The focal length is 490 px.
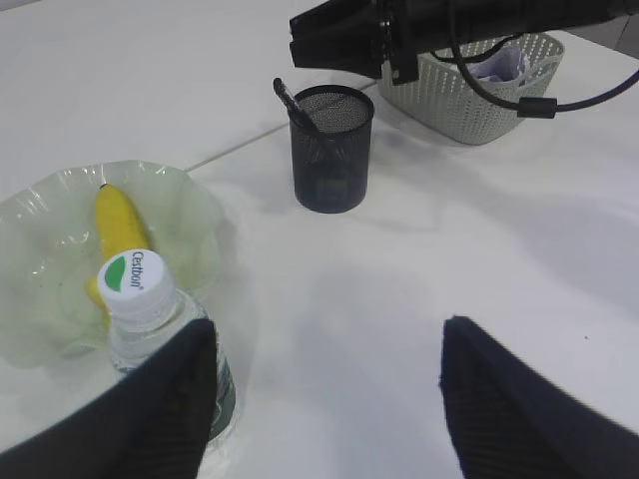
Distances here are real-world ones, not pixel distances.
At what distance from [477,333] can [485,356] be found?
11 millimetres

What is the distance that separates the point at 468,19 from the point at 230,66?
454 mm

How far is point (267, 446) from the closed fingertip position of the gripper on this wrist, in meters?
0.267

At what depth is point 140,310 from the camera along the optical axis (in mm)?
233

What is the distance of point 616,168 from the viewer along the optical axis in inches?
22.29

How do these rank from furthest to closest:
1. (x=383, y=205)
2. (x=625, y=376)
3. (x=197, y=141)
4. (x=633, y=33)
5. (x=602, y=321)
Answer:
1. (x=633, y=33)
2. (x=197, y=141)
3. (x=383, y=205)
4. (x=602, y=321)
5. (x=625, y=376)

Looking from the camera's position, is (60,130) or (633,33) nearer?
(60,130)

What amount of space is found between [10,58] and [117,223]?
1.596 feet

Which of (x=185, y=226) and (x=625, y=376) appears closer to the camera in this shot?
(x=625, y=376)

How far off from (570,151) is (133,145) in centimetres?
52.7

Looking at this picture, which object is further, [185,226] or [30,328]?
[185,226]

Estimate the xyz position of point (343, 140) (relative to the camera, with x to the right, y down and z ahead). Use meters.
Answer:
(0.022, -0.076, 0.452)

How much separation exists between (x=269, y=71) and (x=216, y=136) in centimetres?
17.1

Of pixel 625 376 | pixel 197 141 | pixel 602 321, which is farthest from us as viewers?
pixel 197 141

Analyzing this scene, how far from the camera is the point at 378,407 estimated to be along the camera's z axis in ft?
1.216

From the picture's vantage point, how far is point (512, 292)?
0.443 metres

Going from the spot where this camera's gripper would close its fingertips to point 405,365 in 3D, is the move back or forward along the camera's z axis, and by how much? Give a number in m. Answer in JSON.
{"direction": "forward", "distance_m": 0.274}

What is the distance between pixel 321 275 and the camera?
1.506 feet

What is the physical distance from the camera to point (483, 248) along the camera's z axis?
481 mm

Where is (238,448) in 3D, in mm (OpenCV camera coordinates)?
(-59, 161, 351)

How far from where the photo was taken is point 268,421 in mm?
364

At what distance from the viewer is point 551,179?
0.553 meters

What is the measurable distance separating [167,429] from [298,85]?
0.654 m

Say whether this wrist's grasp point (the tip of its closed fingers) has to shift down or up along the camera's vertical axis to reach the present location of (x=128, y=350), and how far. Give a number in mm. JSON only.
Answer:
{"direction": "down", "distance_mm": 35}

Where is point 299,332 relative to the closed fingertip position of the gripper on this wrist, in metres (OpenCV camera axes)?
(-0.021, 0.062, 0.296)

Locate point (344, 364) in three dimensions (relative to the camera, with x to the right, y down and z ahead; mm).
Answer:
(20, 115, 396)

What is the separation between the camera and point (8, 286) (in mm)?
423
